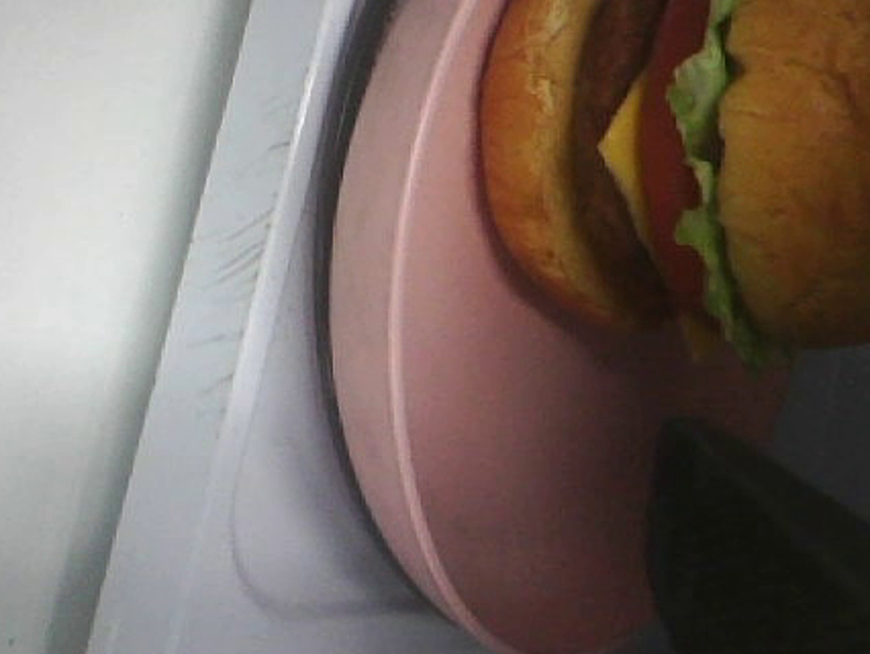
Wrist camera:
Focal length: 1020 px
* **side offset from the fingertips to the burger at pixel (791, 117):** right 9.6 cm
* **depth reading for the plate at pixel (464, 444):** 26.5 cm
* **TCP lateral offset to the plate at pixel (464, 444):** right 4.5 cm
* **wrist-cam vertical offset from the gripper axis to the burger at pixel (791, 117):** up 2.0 cm
